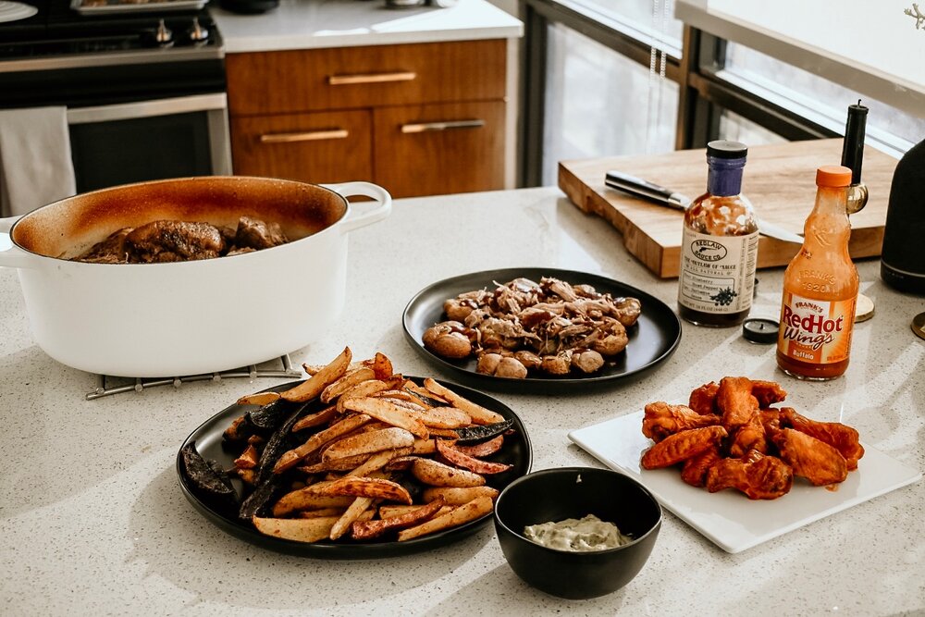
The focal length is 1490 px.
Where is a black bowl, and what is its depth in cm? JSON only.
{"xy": [576, 504], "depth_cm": 109.5}
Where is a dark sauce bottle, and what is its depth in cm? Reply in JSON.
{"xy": [719, 245], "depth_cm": 137.8}
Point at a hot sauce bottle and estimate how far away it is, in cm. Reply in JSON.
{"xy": [820, 288], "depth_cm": 129.3}
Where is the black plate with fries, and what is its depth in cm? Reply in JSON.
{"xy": [348, 547], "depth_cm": 107.1}
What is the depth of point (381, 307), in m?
1.506
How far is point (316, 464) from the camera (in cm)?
112.5
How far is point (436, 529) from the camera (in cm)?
108.4
